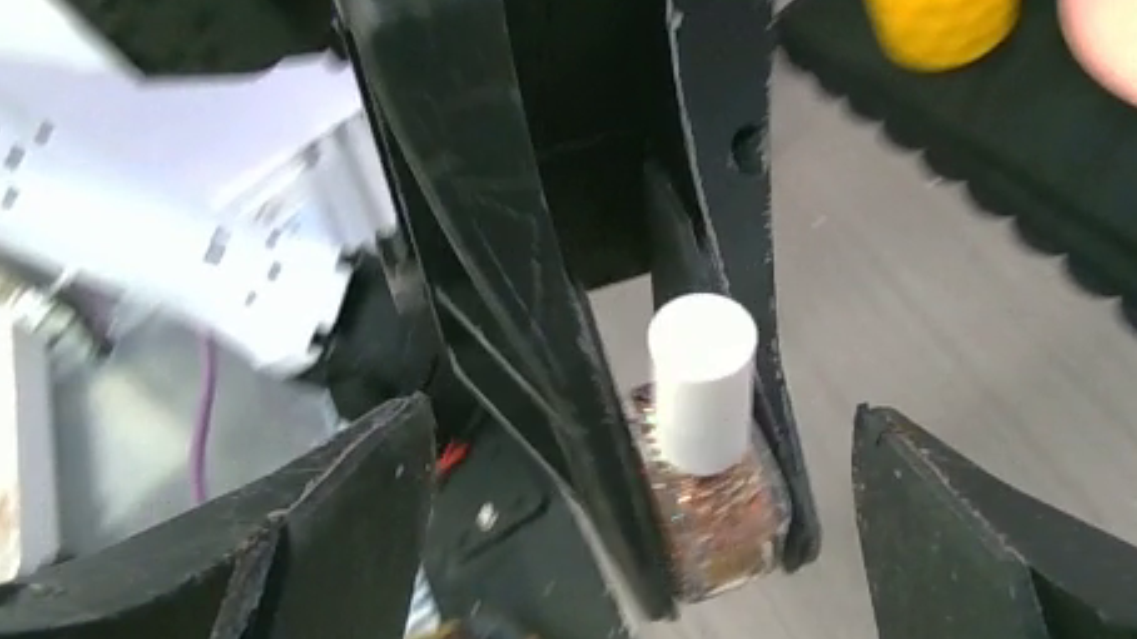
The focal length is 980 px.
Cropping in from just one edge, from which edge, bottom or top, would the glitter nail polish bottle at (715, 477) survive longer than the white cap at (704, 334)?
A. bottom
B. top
B
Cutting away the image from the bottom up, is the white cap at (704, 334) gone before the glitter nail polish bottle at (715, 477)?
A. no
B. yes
A
